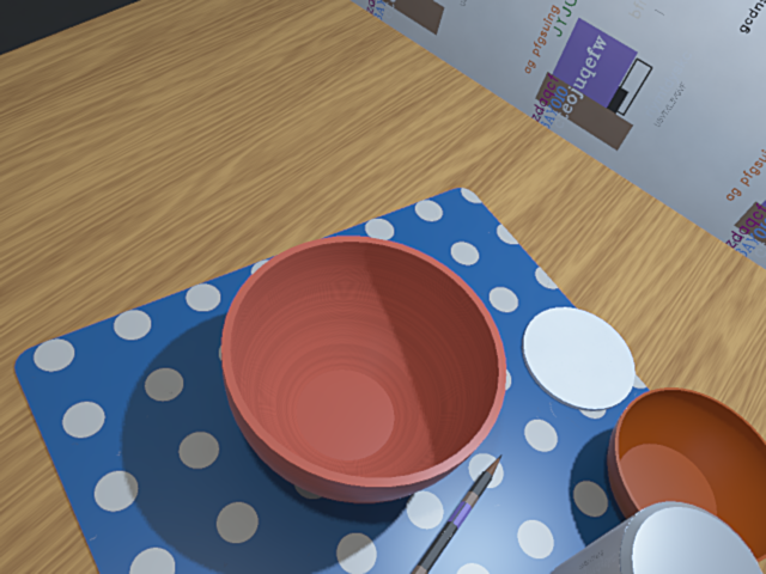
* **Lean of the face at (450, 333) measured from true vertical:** 17 deg
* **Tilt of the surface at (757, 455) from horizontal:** 77 deg
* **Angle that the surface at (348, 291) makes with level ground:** 67 deg
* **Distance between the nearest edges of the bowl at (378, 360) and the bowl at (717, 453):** 9 centimetres
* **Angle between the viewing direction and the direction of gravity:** 38 deg
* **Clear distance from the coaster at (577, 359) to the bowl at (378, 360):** 8 centimetres
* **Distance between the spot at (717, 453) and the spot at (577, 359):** 11 centimetres
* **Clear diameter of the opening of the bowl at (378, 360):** 15 centimetres
